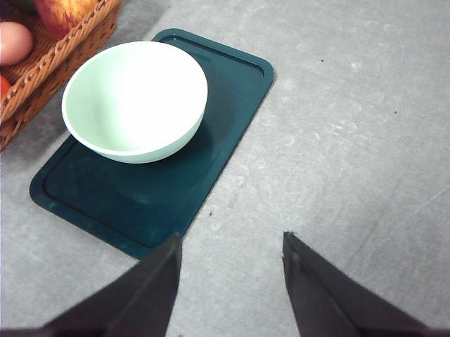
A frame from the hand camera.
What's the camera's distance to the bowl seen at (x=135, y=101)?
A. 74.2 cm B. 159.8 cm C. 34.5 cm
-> C
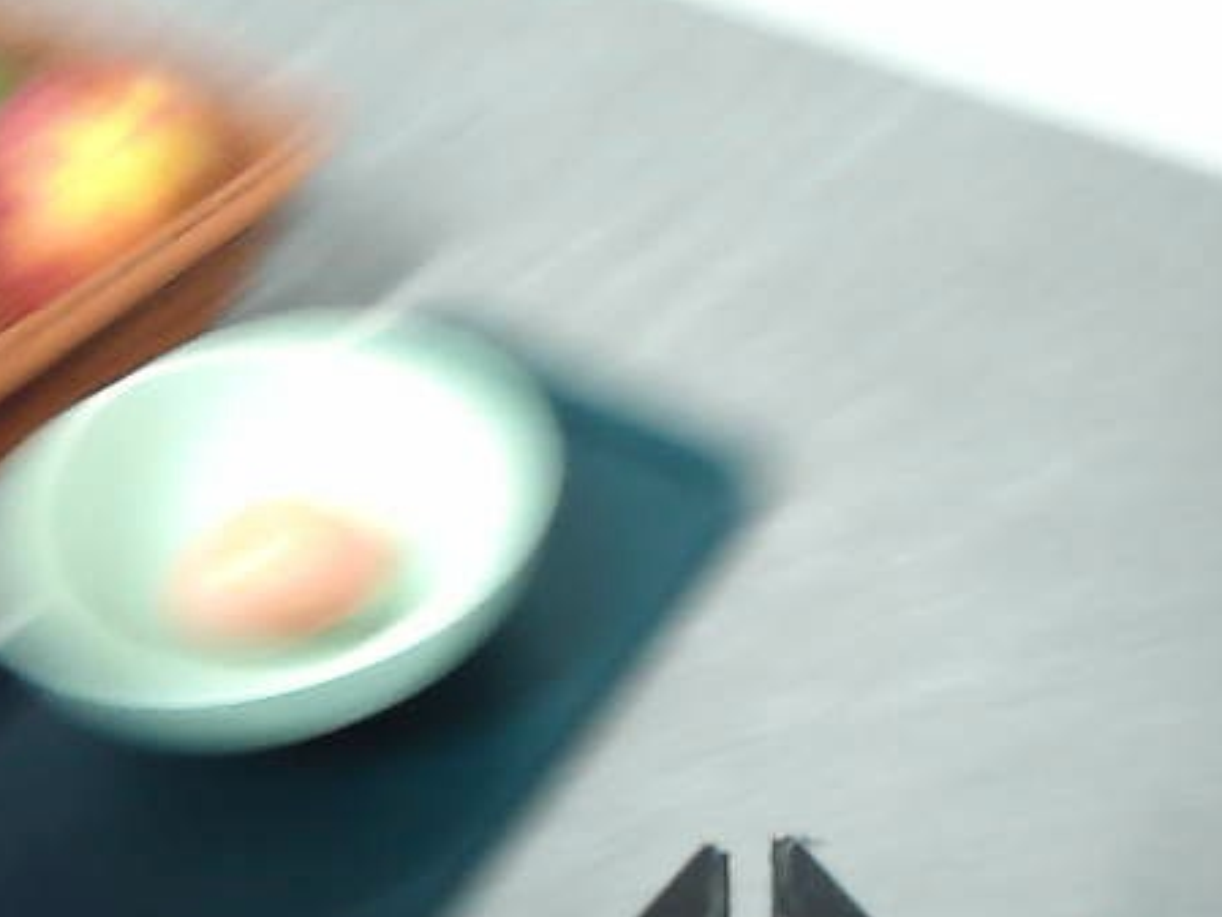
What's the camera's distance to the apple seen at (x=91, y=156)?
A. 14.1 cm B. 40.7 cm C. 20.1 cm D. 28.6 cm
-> B
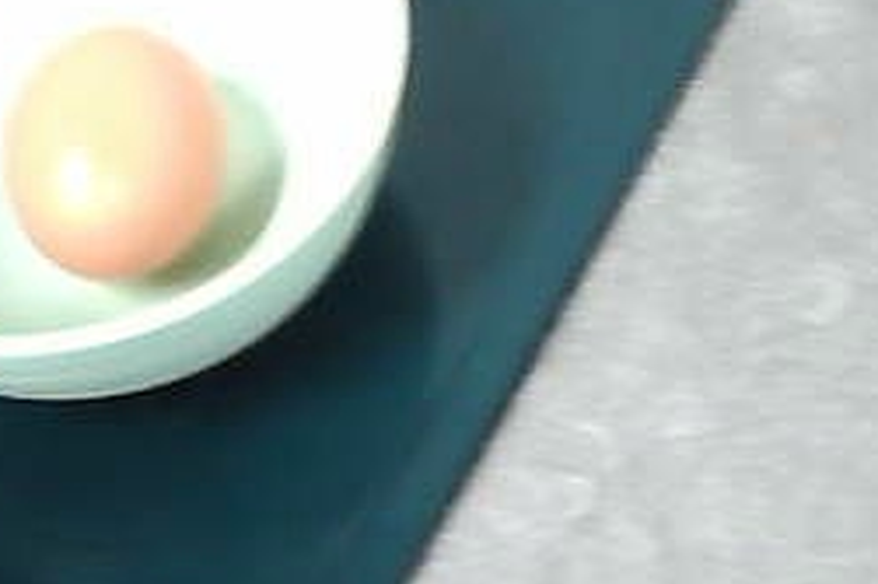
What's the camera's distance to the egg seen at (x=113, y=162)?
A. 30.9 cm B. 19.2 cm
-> A
